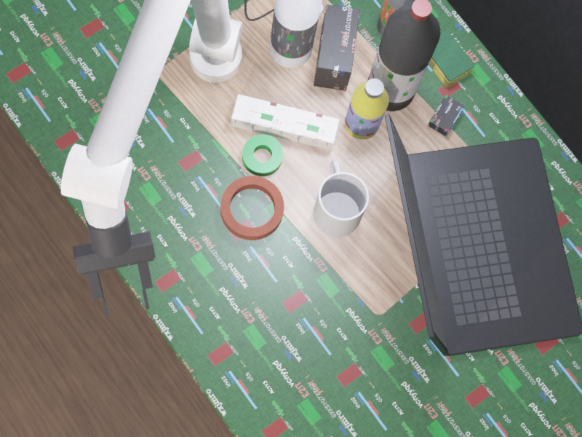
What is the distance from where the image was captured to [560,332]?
197.4 cm

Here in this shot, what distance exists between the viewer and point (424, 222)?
2.01m

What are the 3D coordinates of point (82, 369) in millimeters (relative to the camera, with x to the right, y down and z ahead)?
(-449, 325, 2547)

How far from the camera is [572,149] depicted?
2.54 meters

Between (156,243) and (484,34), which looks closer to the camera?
(156,243)

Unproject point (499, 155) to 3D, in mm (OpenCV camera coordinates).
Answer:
(363, -110, 2058)

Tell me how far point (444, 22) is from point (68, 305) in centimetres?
103.7

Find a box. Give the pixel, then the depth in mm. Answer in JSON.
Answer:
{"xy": [284, 121], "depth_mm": 2022}

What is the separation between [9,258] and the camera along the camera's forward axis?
8.548 ft

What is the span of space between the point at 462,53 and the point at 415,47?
26.5cm

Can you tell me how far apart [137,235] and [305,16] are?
1.630 feet

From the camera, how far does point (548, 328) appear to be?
1.98 meters

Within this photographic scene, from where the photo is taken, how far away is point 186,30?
82.70 inches

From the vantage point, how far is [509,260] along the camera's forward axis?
78.92 inches

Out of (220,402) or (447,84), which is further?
(447,84)

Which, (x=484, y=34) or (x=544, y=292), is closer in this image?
(x=544, y=292)

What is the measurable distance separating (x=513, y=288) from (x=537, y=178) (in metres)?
0.20

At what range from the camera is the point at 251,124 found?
2.02 meters
